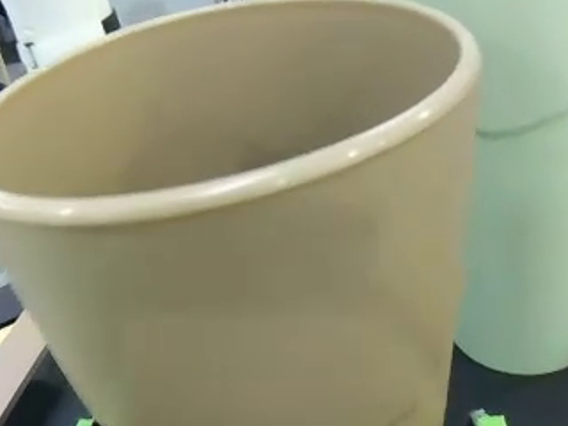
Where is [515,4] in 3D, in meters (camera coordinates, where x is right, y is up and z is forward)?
(0.058, 0.053, 0.150)

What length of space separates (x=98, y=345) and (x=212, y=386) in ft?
0.053

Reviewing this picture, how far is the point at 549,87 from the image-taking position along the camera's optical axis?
0.161 metres

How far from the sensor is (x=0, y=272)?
0.621 metres

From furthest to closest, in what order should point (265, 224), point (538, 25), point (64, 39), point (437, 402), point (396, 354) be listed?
point (64, 39) > point (538, 25) > point (437, 402) > point (396, 354) > point (265, 224)

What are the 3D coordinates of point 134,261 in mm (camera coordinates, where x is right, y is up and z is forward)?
(-17, -5, 70)

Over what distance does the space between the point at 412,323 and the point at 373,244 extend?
1.9 cm

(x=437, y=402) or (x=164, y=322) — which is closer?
(x=164, y=322)

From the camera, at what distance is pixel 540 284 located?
0.202 meters

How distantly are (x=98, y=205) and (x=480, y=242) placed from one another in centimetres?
15.9

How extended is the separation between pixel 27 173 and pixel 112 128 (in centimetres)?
2.6

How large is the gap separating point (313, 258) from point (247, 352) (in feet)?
0.051

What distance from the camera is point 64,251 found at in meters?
0.073

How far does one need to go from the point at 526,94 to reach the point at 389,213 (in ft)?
0.358

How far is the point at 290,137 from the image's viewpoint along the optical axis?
14.3 cm

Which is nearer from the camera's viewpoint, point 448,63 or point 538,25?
point 448,63

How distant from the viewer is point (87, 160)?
0.126 m

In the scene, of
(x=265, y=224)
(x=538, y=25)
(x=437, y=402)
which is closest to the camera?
(x=265, y=224)

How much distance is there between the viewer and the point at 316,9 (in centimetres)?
12.8

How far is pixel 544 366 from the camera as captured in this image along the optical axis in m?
0.226

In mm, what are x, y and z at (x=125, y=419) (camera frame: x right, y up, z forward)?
(-25, -32, 95)

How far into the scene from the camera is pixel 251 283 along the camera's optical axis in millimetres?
71
